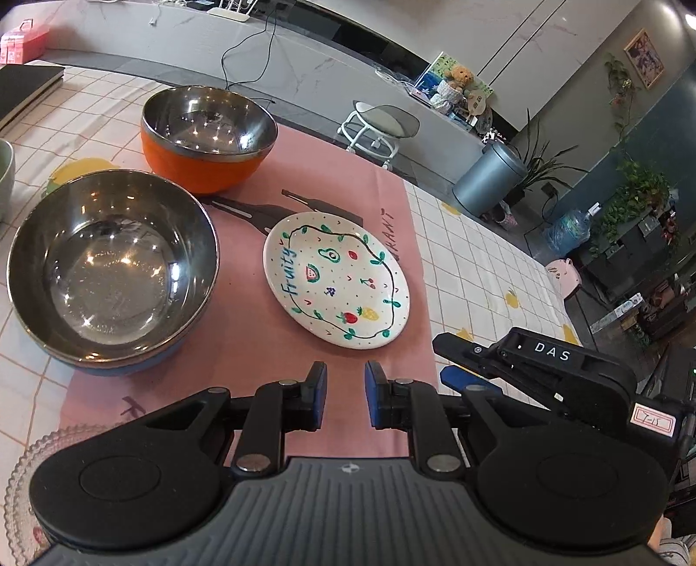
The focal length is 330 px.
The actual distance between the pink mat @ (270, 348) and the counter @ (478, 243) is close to 422 millimeters.
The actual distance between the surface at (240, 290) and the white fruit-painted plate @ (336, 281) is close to 88 millimeters.
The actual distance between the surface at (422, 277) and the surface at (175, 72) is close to 1543 millimeters.
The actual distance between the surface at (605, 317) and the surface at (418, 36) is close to 2897 millimeters.
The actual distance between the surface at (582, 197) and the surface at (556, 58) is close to 1239 millimeters.
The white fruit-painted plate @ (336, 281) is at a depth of 296 millimeters.
